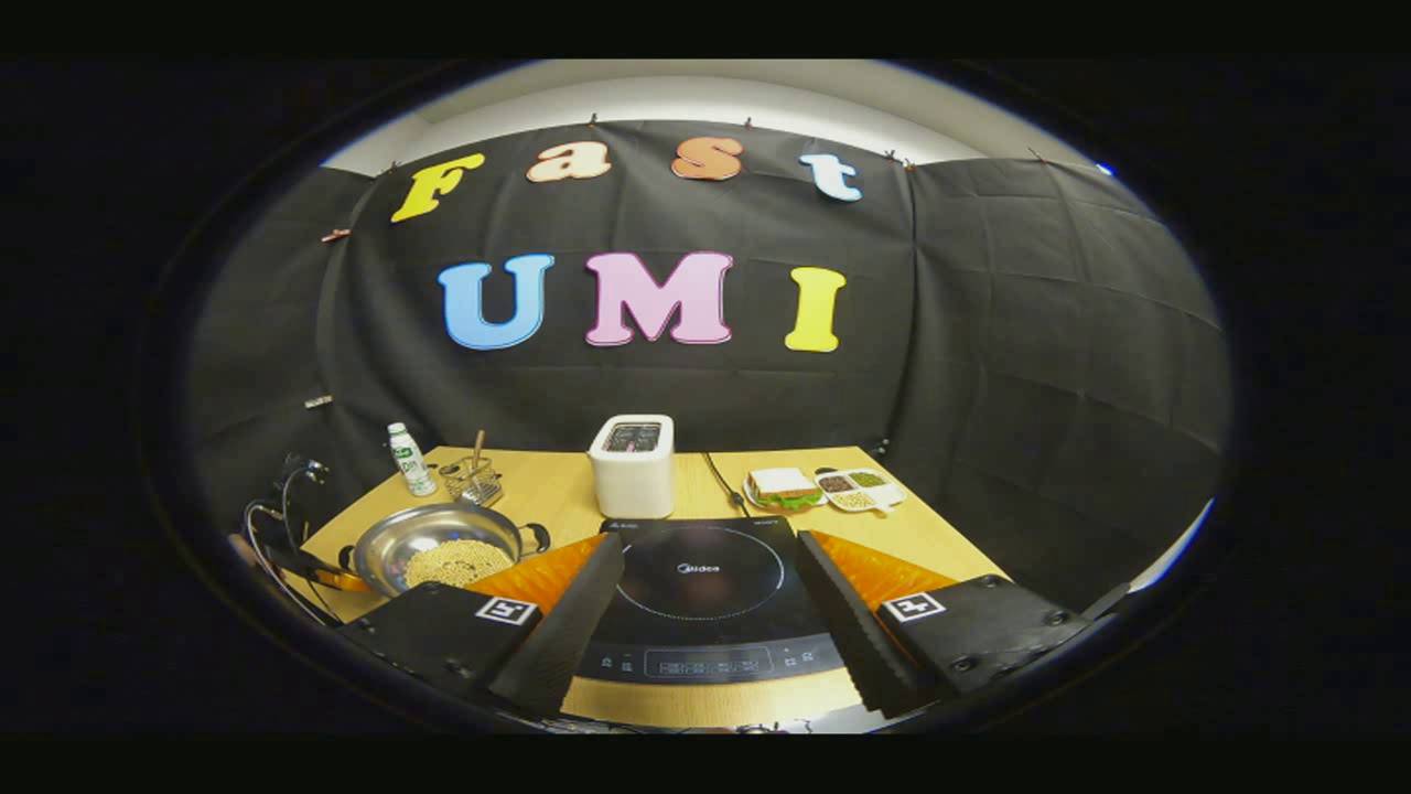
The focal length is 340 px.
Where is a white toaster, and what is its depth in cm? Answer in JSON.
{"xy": [634, 444], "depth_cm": 53.9}
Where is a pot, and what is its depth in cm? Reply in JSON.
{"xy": [467, 516], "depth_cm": 41.1}
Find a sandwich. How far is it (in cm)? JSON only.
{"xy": [781, 489], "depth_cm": 56.2}
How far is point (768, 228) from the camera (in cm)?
74.8
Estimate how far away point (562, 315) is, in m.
0.77
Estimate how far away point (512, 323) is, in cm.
73.8
